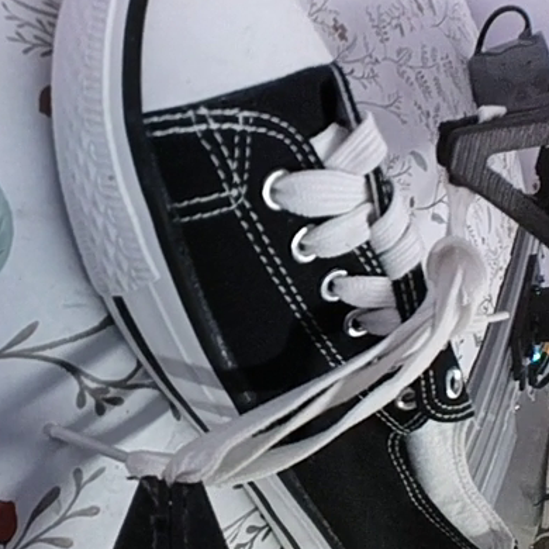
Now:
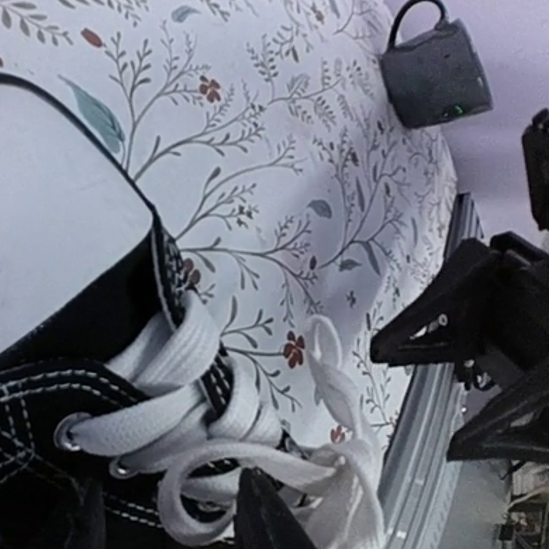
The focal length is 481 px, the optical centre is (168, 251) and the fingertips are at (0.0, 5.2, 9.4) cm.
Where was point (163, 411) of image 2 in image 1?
[348, 186]
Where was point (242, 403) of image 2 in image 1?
[397, 213]
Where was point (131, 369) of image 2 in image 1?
[323, 150]
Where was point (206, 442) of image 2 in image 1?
[371, 234]
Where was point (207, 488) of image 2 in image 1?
[362, 289]
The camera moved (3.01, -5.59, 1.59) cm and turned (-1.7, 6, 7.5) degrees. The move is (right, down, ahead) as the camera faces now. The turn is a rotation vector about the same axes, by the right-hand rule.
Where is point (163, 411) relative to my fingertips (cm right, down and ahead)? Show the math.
Match in image 1: (348, 186)
Lens distortion: small
With the camera's turn undone = (348, 186) rotated by (1.7, -6, -7.5) degrees = (283, 155)
Disparity in y = 155 - 411 = -256 px
Pixels from centre = 155 - 251 = -96 px
Depth = (focal length * move down - pixels from centre * move ahead) / disparity = (481 * (-5.59) - (-96) * 1.59) / (-256) = (-2688.79 - (-152.64)) / (-256) = -2536.15 / (-256) = 9.9 cm
Right of the camera = (x - centre x) * depth / focal length = (163 - 168) * 9.9 / 481 = -0.1 cm
Down from the camera = (y - centre y) * depth / focal length = (411 - 251) * 9.9 / 481 = 3.3 cm
Offset = (right, down, depth) - fingertips = (-0.1, 3.3, 9.9) - (0.0, 5.2, 9.4) = (-0.1, -1.9, 0.5) cm
Between the fingers? maybe
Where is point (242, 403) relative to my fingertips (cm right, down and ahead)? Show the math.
Match in image 1: (397, 213)
Lens distortion: large, but it has little effect on this depth
With the camera's turn undone = (397, 213) rotated by (1.7, -6, -7.5) degrees = (331, 175)
Disparity in y = 175 - 403 = -228 px
Pixels from centre = 175 - 251 = -76 px
Depth = (focal length * move down - pixels from centre * move ahead) / disparity = (481 * (-5.59) - (-76) * 1.59) / (-228) = (-2688.79 - (-120.84)) / (-228) = -2567.95 / (-228) = 11.3 cm
Right of the camera = (x - centre x) * depth / focal length = (242 - 168) * 11.3 / 481 = 1.7 cm
Down from the camera = (y - centre y) * depth / focal length = (403 - 251) * 11.3 / 481 = 3.6 cm
Offset = (right, down, depth) - fingertips = (1.7, 3.6, 11.3) - (0.0, 5.2, 9.4) = (1.7, -1.6, 1.9) cm
Between the fingers? no
